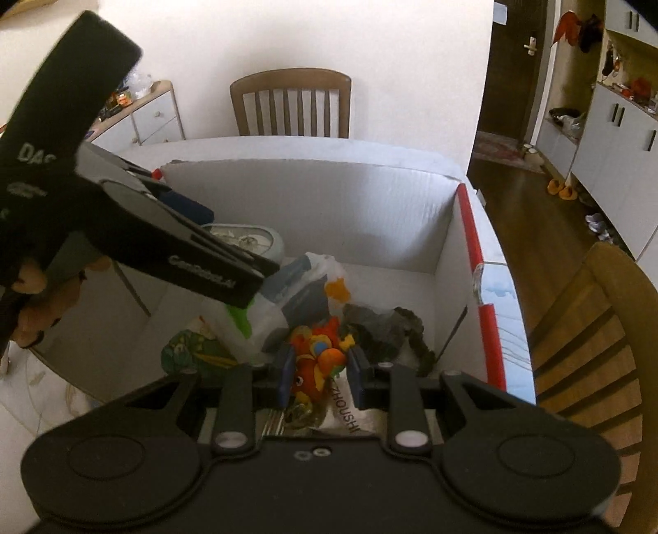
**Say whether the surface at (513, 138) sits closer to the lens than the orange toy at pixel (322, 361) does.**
No

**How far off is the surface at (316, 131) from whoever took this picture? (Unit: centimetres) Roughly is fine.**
Approx. 112 centimetres

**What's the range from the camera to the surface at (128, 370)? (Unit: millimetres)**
Approx. 232 millimetres

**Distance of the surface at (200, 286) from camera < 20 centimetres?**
Yes

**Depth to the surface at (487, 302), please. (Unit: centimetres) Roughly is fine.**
Approx. 27 centimetres

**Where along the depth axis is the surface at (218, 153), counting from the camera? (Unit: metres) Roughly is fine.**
Approx. 0.50 metres

